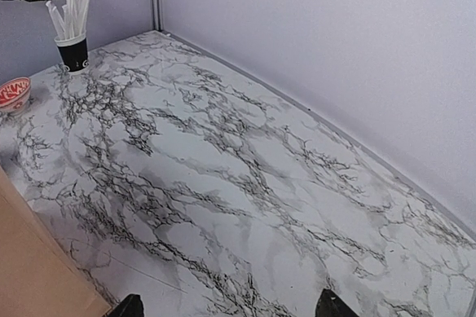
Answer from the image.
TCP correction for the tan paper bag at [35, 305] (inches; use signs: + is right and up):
(-6.2, -3.6)
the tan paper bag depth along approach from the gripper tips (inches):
1.8
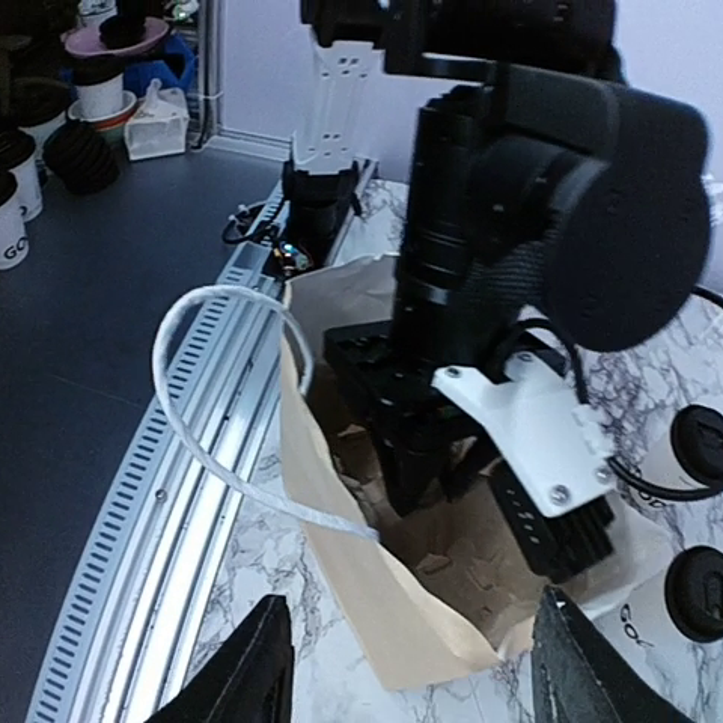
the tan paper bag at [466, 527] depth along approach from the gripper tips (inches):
7.3
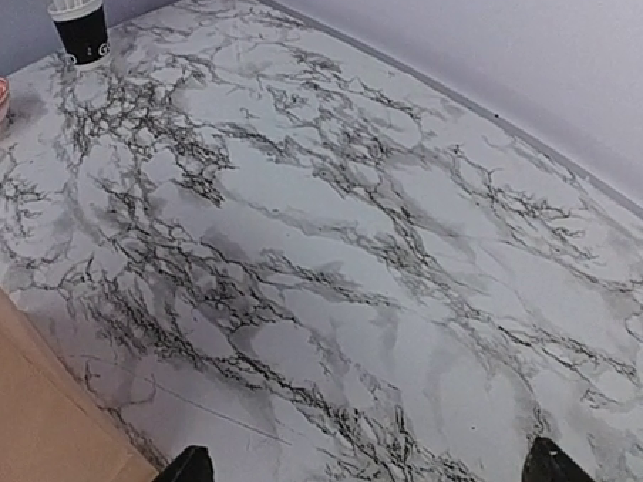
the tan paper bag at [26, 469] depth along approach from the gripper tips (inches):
1.8
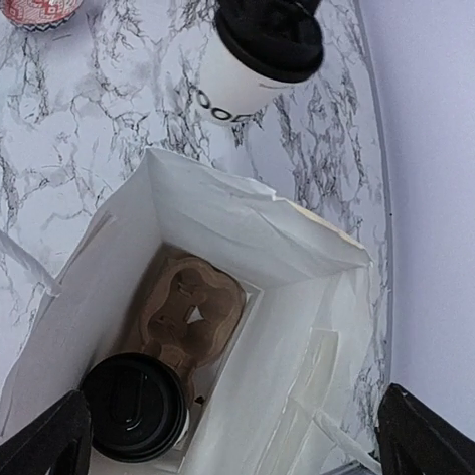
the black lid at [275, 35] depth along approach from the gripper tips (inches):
7.5
